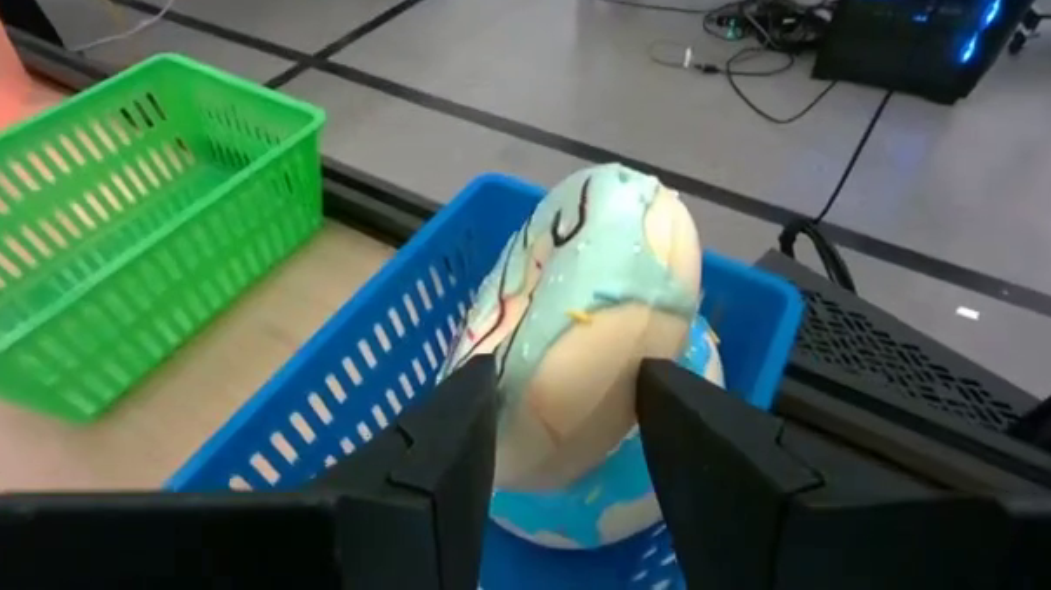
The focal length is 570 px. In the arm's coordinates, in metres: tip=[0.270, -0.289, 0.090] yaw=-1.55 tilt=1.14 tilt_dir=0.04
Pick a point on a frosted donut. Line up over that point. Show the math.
Frosted donut: at (592, 321)
Where the gripper would land: (564, 377)
Error right in the image ≈ 0.004 m
Error up in the image ≈ 0.000 m
Image right, in the arm's axes = (cos(yaw), sin(yaw)) = (cos(-1.55), sin(-1.55)) = (0.021, -1.000)
Image up, in the arm's axes = (-sin(yaw), cos(yaw)) = (1.000, 0.021)
Move = error right × image right + error up × image up = 0.004 × (0.021, -1.000) + 0.000 × (1.000, 0.021) = (0.000, -0.004) m
Goal = tip + move = (0.270, -0.289) + (0.000, -0.004) = (0.270, -0.293) m
Distance to move = √(0.000² + (-0.004)²) = 0.004 m
Lined up to begin with (within 0.02 m)? 0.004 < 0.02, so yes
